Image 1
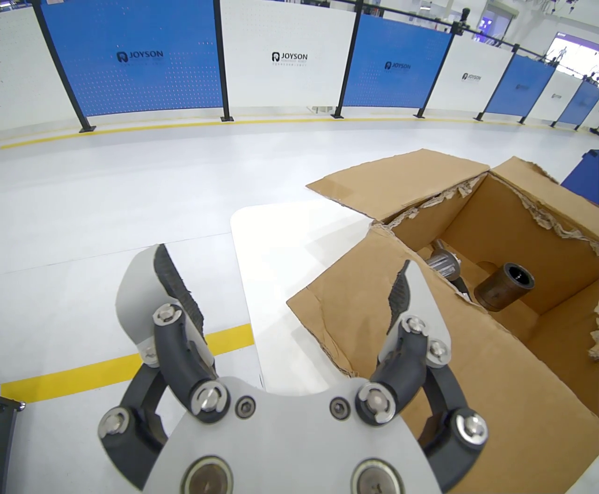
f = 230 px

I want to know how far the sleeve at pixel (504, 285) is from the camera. 32 cm
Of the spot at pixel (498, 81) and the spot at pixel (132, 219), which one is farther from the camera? the spot at pixel (498, 81)
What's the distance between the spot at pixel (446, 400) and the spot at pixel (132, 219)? 164 cm
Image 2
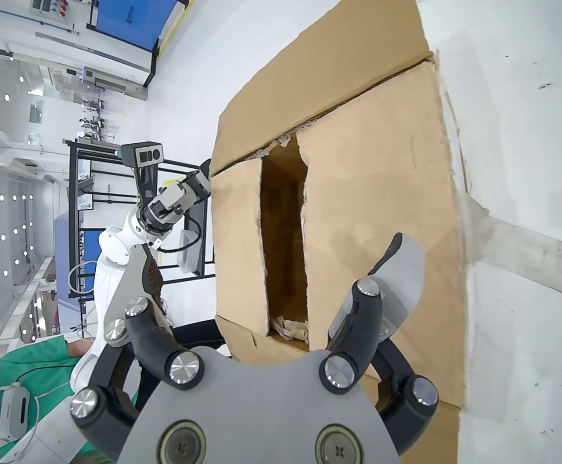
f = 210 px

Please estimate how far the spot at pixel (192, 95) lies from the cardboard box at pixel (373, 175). 295 cm
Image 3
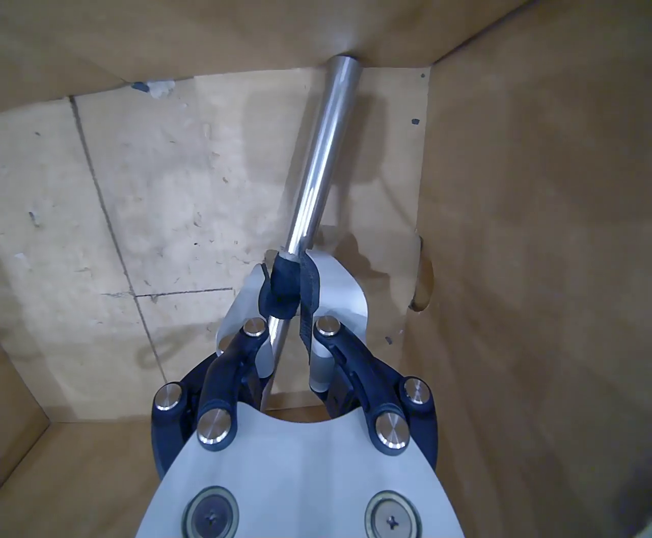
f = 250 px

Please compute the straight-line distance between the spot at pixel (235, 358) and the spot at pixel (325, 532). 5 cm
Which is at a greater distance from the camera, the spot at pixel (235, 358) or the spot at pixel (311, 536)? the spot at pixel (235, 358)
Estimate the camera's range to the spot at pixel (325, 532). 5 cm
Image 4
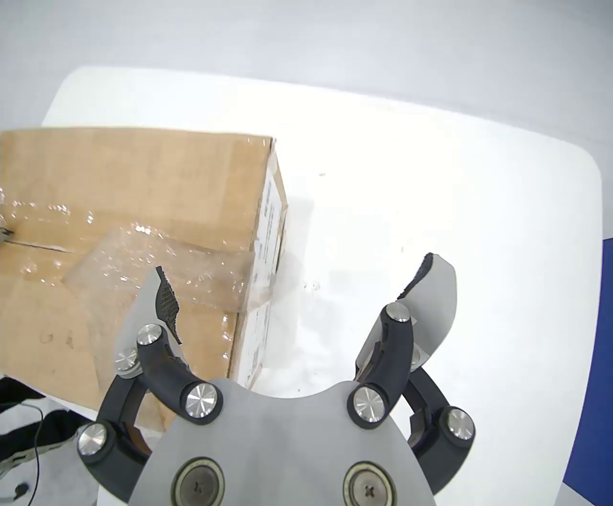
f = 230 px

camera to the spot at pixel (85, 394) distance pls 17 cm
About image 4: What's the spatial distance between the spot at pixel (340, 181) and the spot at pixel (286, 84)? 20 cm
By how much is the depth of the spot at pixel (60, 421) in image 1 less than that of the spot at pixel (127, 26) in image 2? 222 cm
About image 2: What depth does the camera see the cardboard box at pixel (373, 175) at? 16 cm
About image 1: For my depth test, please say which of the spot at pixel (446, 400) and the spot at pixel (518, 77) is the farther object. the spot at pixel (518, 77)
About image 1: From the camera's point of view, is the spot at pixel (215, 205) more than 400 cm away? no
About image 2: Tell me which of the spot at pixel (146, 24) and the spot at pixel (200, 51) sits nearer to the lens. the spot at pixel (200, 51)
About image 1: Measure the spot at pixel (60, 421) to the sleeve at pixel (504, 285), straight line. 130 cm
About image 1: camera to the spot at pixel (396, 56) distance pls 255 cm
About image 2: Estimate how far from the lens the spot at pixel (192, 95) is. 249 cm
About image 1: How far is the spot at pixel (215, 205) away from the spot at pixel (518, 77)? 524 cm
